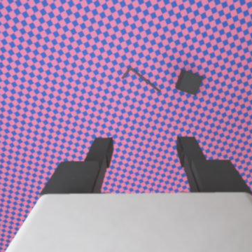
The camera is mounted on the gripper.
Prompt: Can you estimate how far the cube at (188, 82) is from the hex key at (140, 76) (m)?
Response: 0.094 m.

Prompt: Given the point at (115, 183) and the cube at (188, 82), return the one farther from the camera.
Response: The point at (115, 183).

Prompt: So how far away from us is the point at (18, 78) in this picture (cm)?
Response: 46.8 cm.

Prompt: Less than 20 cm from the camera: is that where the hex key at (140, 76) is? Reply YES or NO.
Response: NO.

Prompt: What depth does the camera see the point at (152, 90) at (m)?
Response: 0.462 m.

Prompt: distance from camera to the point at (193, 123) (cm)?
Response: 47.9 cm.

